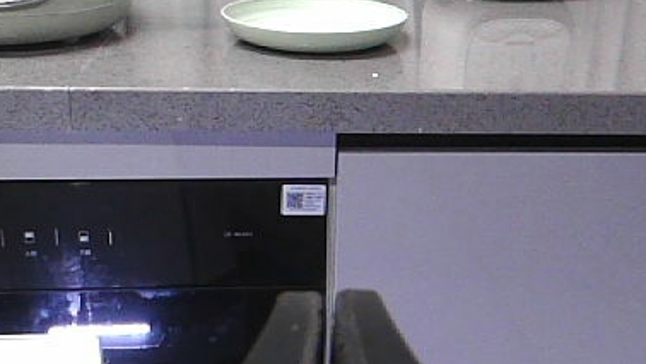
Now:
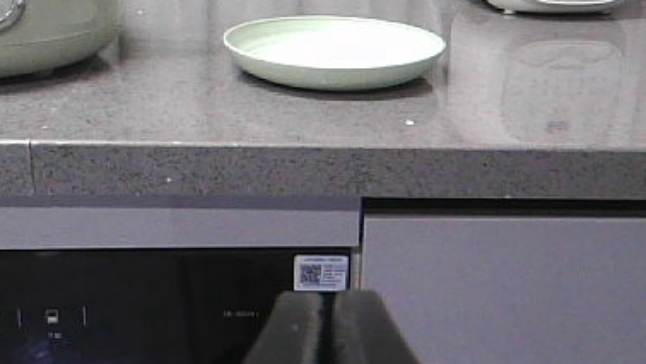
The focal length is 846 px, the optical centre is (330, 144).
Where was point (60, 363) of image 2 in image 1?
[90, 275]
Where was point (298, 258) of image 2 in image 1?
[284, 187]
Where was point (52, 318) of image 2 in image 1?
[83, 238]
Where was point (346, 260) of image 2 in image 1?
[324, 189]
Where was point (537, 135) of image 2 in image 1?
[478, 84]
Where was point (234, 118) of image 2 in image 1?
[231, 73]
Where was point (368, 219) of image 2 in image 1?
[342, 154]
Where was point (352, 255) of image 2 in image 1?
[329, 185]
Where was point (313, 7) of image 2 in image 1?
out of view
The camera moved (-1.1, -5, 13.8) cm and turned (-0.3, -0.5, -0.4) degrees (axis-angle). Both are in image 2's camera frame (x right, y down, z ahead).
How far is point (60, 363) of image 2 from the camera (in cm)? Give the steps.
Same point in image 1: (90, 275)
Lens distortion: small
With the camera's turn undone = (90, 275) rotated by (0.3, 0.5, 0.4) degrees = (97, 269)
Shift in y = 269 - 363 = -94 px
Pixels from centre = 269 - 144 = 125 px
Depth = (focal length · move down - pixels from centre · move ahead) / shift = (846 · (-5) - 125 · 13.8) / (-94) = (-4230 - 1725) / (-94) = -5955 / (-94) = 63.4 cm
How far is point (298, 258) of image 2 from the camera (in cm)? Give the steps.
Same point in image 1: (284, 187)
Lens distortion: small
With the camera's turn undone = (284, 187) rotated by (0.3, 0.5, 0.4) degrees = (291, 182)
Shift in y = 182 - 258 = -76 px
Pixels from centre = 182 - 144 = 38 px
Depth = (focal length · move down - pixels from centre · move ahead) / shift = (846 · (-5) - 38 · 13.8) / (-76) = (-4230 - 524.4) / (-76) = -4754.4 / (-76) = 62.6 cm
